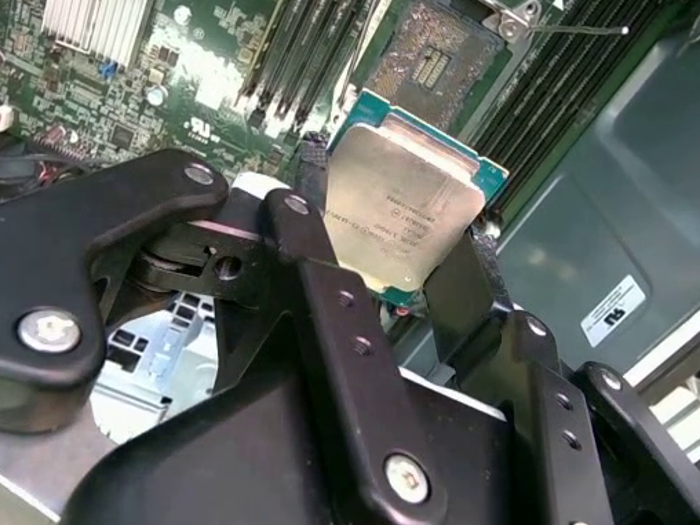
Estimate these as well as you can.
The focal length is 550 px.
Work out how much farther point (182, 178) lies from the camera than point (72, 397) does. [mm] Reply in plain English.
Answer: The depth gap between point (72, 397) and the farther point (182, 178) is 38 mm.
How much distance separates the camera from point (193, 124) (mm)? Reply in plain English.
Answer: From the lens, point (193, 124) is about 298 mm away.
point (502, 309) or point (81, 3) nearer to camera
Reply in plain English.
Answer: The nearer to the camera, of point (502, 309) and point (81, 3), is point (502, 309).
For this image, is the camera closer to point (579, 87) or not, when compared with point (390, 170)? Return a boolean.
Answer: False
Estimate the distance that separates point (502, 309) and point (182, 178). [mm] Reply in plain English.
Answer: In the real scene, point (502, 309) and point (182, 178) are separated by 75 mm, point to point.
